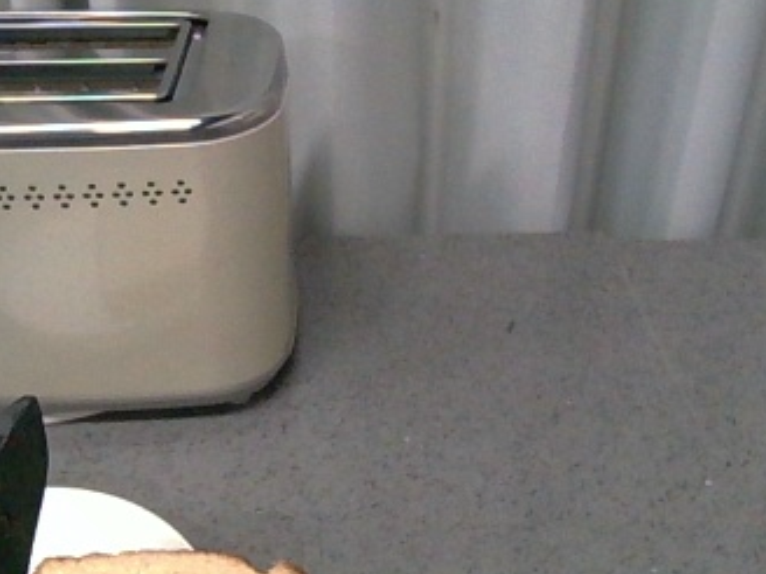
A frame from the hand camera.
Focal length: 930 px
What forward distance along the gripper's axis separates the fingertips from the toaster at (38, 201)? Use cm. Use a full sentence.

The approach-axis offset between the TCP and the toaster at (38, 201) is 29.5 centimeters.

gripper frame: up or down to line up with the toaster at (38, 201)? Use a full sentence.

For pointing at the toaster at (38, 201), the required vertical shift in the gripper's frame is down.

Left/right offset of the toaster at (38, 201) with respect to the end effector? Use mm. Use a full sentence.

With respect to the gripper tips, the lateral displacement of the toaster at (38, 201) is 144 millimeters to the left.

